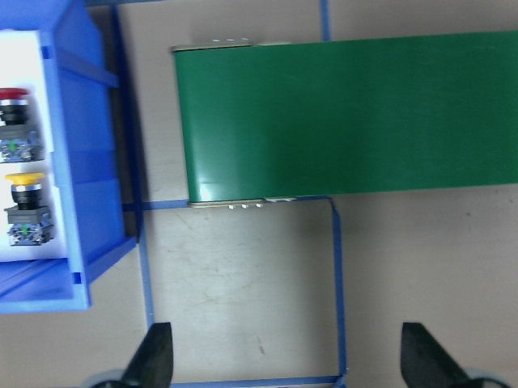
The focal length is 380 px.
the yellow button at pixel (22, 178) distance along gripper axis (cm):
24.1
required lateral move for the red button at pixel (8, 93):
left
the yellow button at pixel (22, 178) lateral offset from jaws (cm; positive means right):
-26.7
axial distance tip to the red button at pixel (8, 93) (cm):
23.5
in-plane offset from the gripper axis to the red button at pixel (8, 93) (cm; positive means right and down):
(-27.2, -13.6)
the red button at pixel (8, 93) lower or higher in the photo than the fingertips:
higher
